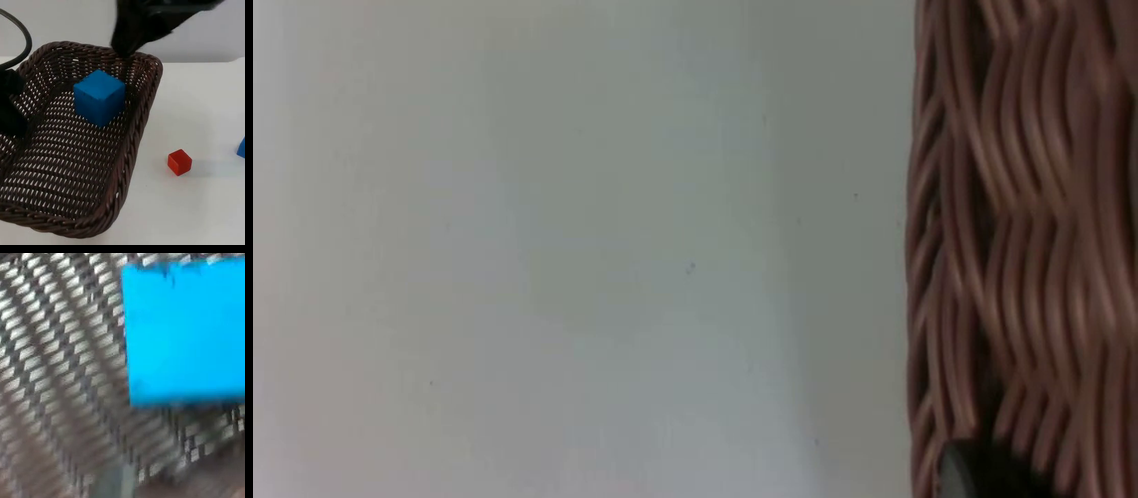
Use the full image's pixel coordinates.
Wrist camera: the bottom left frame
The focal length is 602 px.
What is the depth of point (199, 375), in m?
0.214
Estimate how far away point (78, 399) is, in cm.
33.9
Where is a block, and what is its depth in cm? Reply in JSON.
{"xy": [194, 330], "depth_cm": 21.7}
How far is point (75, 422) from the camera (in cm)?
33.6
